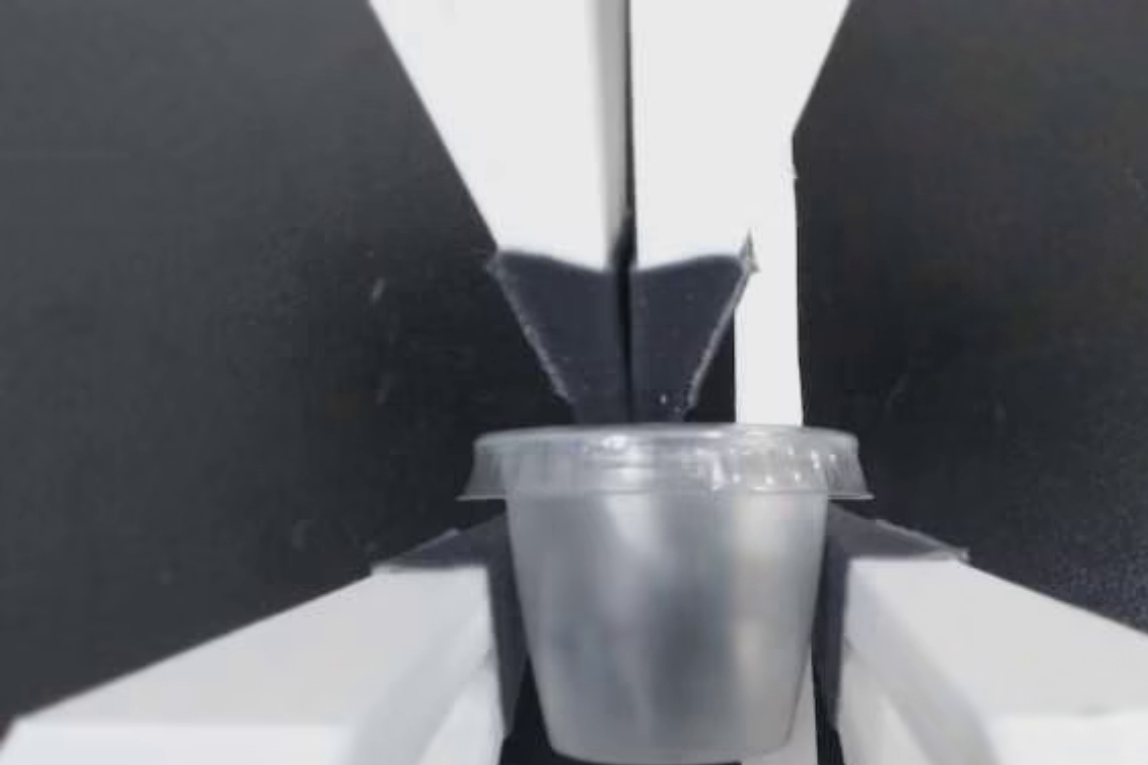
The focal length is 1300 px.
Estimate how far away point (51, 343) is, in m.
0.174
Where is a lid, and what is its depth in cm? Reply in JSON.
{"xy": [674, 457], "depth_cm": 10.3}
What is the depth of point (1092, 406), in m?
0.166
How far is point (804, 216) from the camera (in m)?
0.177
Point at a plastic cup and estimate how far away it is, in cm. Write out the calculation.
Location: (664, 542)
Edge pixels: (665, 425), (665, 763)
Apparent size = 763 - 425 = 338 px
Physical size ≈ 2.9 cm
Depth = focal length · physical size / apparent size = 1300 · 2.9 / 338 = 11.2 cm
